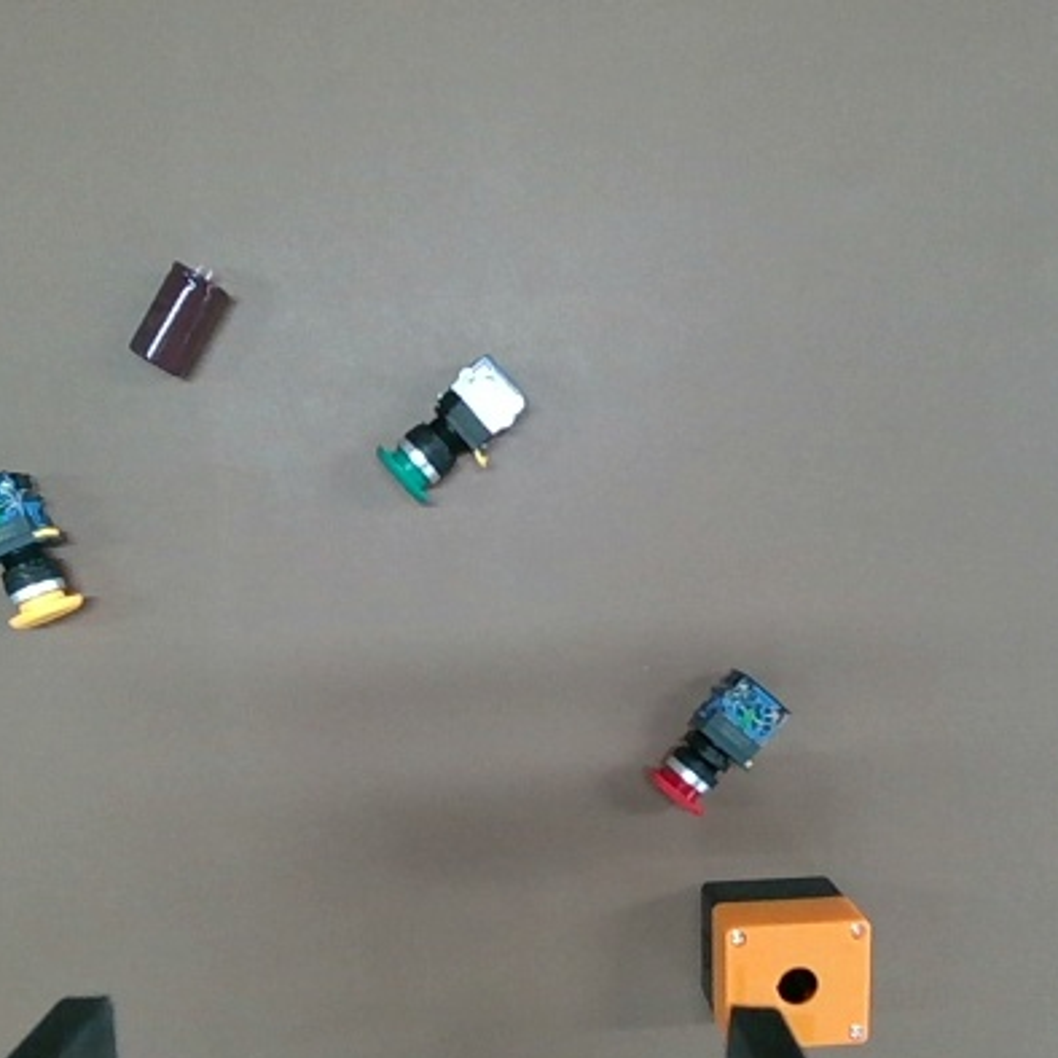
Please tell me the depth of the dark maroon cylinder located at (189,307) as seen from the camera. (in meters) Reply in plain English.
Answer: The distance between the lens and the dark maroon cylinder located at (189,307) is 0.524 meters.
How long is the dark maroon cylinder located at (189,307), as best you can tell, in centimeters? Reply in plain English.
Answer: Measured along its longest side, the dark maroon cylinder located at (189,307) is about 5.1 centimeters.
